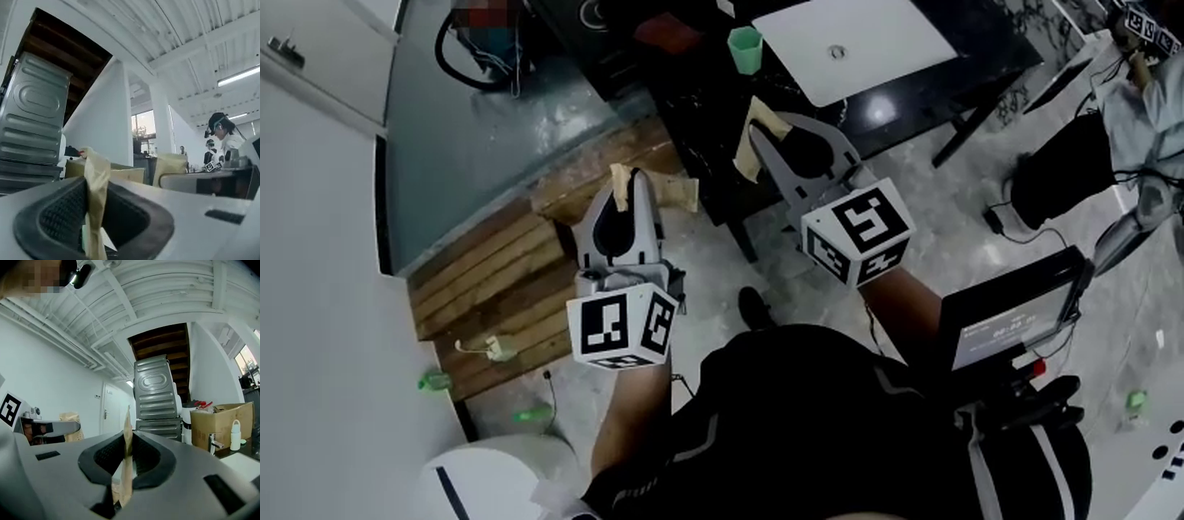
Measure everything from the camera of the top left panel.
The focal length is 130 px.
Compute the depth of pixel (79,39) in camera coordinates. Tell me briefly.
1.37 m.
Under 0.6 m from the camera, pixel (58,74)? Return a boolean.
False
If you stretched a string from pixel (118,128) straight to pixel (30,176), how long would it be? Tell me briefly.
~1.15 m
What's the camera's distance to pixel (200,138)? Answer in a sentence.
The camera is 5.09 m from pixel (200,138).
how far away is pixel (118,128) from the camera in this shot
Tell me briefly.
1.60 m or so.
Determine whether pixel (30,176) or pixel (159,118) is closer to the camera. Tell me briefly.
Pixel (30,176).
